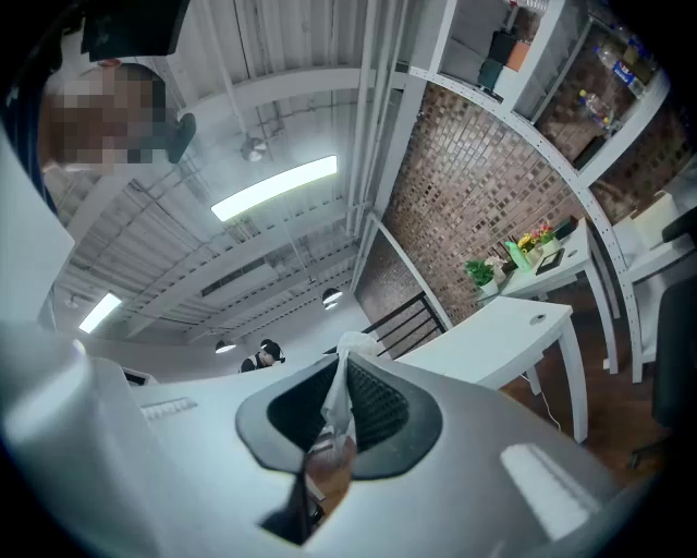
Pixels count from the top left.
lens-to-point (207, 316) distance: 123.4 inches
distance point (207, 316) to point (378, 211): 172.3 inches
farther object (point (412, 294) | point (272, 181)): point (412, 294)
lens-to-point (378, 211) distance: 101.6 inches
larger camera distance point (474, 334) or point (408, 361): point (408, 361)
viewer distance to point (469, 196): 46.2 inches
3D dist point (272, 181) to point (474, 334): 64.5 inches
